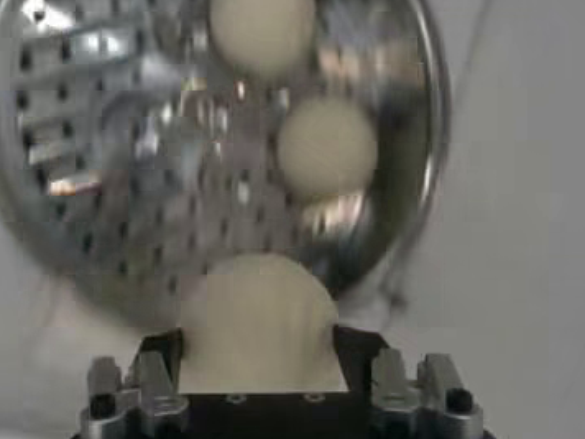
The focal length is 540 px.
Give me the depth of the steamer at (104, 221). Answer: The steamer at (104, 221) is at a depth of 0.337 m.
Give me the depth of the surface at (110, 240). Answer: The surface at (110, 240) is at a depth of 0.338 m.
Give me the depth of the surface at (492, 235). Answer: The surface at (492, 235) is at a depth of 0.571 m.
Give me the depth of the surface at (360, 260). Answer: The surface at (360, 260) is at a depth of 0.366 m.
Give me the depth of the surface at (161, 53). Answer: The surface at (161, 53) is at a depth of 0.355 m.
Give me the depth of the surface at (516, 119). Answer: The surface at (516, 119) is at a depth of 0.605 m.
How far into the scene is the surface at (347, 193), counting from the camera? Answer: The depth of the surface at (347, 193) is 0.382 m.
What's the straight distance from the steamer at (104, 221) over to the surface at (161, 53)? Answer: A string stretched from the steamer at (104, 221) to the surface at (161, 53) would measure 0.118 m.
